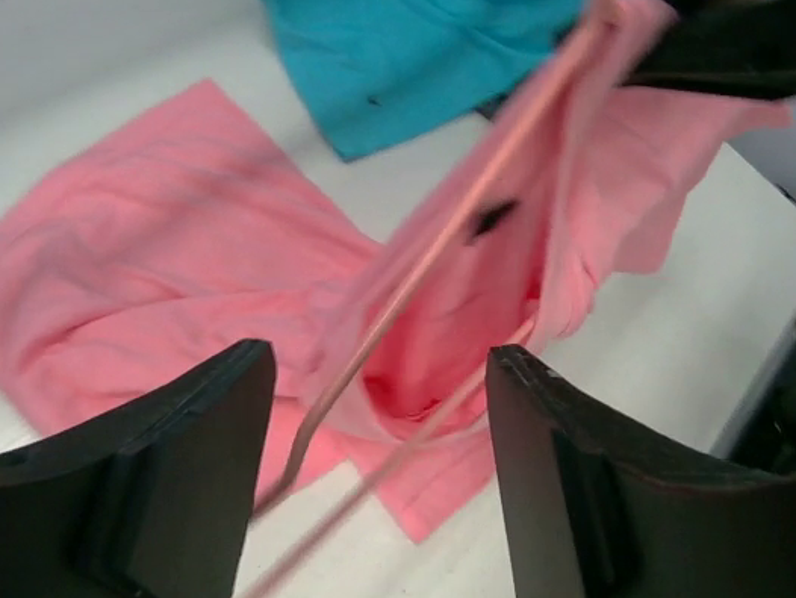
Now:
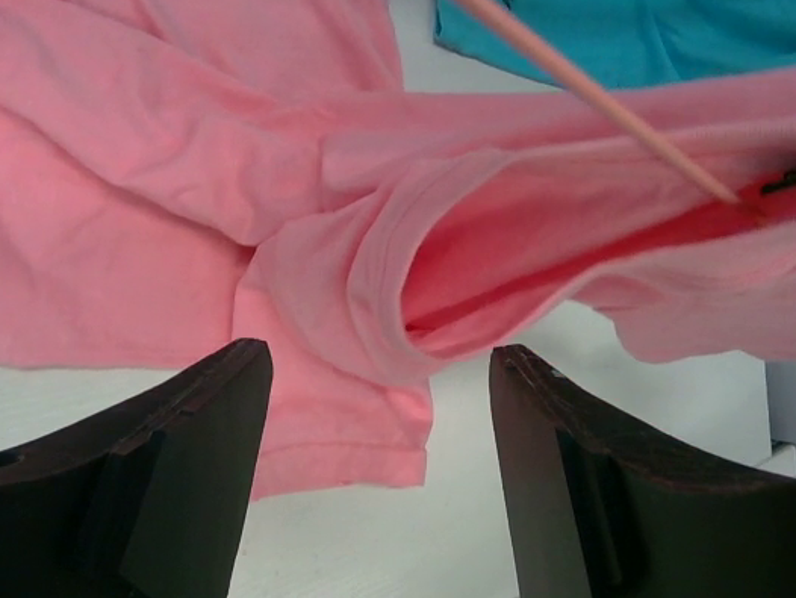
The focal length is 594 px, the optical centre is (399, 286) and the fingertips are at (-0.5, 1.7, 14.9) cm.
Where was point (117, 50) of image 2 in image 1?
[159, 321]
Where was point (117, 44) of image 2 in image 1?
[157, 318]
